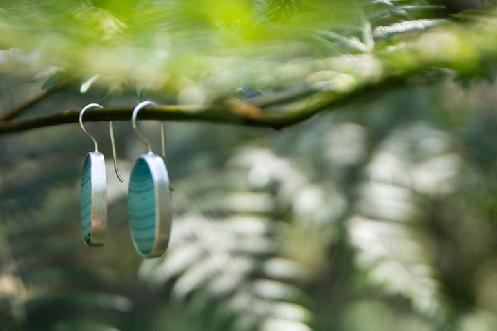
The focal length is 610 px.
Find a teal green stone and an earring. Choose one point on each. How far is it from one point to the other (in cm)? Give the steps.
Teal green stone: pixel (142, 207), depth: about 16.1 cm
Earring: pixel (150, 198), depth: about 15.8 cm
Offset across the image: about 0.4 cm
Depth offset = 16.1 - 15.8 = 0.3 cm
Straight-line distance = sqrt(offset across the image^2 + depth offset^2) = sqrt(0.4^2 + 0.3^2) = 0.5 cm
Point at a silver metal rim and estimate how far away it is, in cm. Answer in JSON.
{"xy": [159, 204], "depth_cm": 15.0}
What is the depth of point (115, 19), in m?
0.123
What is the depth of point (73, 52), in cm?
12.7
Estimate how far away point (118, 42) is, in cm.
12.5
